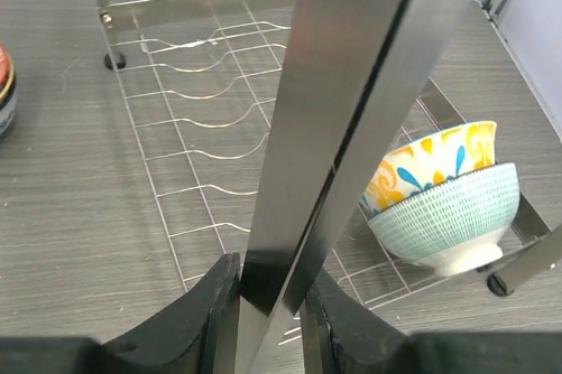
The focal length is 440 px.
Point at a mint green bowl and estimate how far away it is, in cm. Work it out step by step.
Pixel: (447, 228)
Opposite edges: (389, 250), (519, 203)
Apparent size = √((519 - 389)² + (250 - 203)²) = 138 px
Real size ≈ 9.6 cm
Distance from the camera = focal length × real size / apparent size = 440 × 9.6 / 138 = 30.6 cm
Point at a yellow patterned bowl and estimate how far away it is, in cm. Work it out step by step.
Pixel: (447, 153)
Opposite edges: (418, 140), (437, 183)
Apparent size = √((437 - 418)² + (183 - 140)²) = 47 px
Real size ≈ 3.2 cm
Distance from the camera = focal length × real size / apparent size = 440 × 3.2 / 47 = 30.0 cm
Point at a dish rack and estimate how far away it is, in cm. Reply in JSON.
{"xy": [200, 139], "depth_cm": 44.9}
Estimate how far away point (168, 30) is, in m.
0.533
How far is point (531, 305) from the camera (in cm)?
39.0
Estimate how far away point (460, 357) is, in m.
0.032
